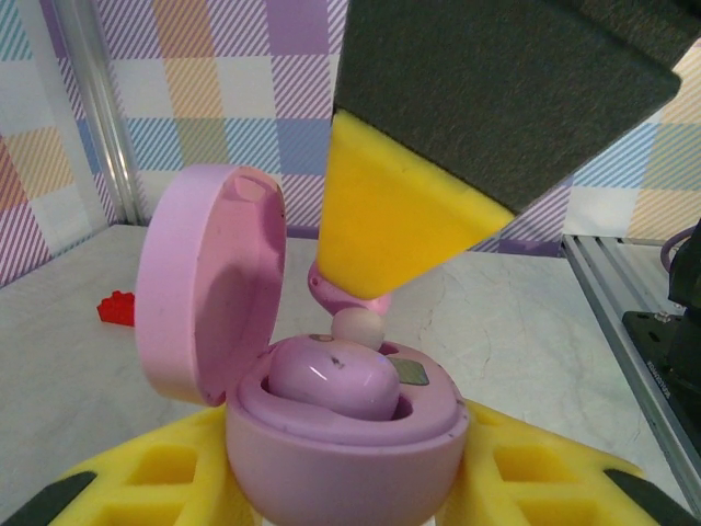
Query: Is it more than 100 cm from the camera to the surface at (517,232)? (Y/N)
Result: N
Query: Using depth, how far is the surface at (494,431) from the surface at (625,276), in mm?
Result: 564 mm
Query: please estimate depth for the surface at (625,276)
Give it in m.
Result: 0.53 m
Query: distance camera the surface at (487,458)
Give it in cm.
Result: 6 cm
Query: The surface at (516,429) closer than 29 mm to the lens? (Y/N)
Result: N
